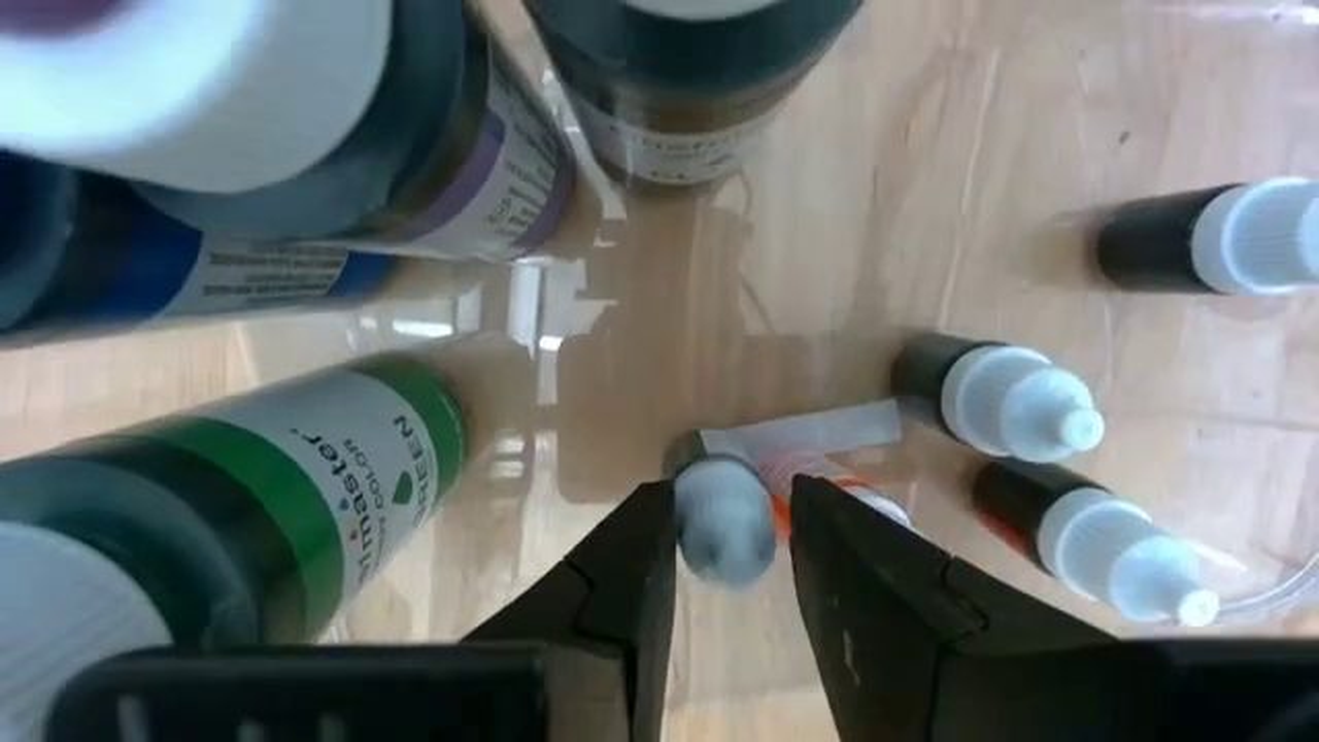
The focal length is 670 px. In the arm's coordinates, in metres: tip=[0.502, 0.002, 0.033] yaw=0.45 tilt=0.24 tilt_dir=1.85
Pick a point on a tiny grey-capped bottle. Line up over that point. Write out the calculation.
Tiny grey-capped bottle: at (720, 522)
Going straight down, the gripper lands at: (726, 493)
Error right in the image ≈ -0.002 m
Error up in the image ≈ 0.000 m
Image right, in the arm's axes = (cos(yaw), sin(yaw)) = (cos(0.45), sin(0.45)) = (0.900, 0.435)
Image up, in the arm's axes = (-sin(yaw), cos(yaw)) = (-0.435, 0.900)
Move = error right * image right + error up * image up = -0.002 * (0.900, 0.435) + 0.000 * (-0.435, 0.900) = (-0.002, -0.001) m
Target = tip + move = (0.502, 0.002) + (-0.002, -0.001) = (0.500, 0.001) m
Distance to move = sqrt((-0.002)^2 + (-0.001)^2) = 0.002 m
Lined up before moving (within 0.02 m)? 0.002 < 0.02, so yes
